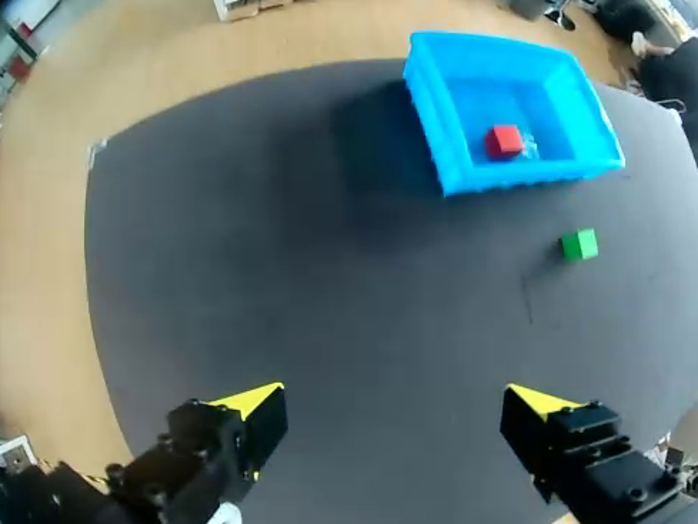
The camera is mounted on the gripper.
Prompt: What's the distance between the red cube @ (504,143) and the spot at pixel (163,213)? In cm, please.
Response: 35.9 centimeters.

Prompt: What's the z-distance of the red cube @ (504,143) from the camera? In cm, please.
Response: 25.2 centimeters.

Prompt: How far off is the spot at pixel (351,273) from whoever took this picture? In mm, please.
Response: 273 millimeters.

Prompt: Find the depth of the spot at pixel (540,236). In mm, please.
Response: 278 millimeters.

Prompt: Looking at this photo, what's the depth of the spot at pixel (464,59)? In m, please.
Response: 0.260 meters.

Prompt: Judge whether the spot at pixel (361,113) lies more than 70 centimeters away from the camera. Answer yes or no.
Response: No.

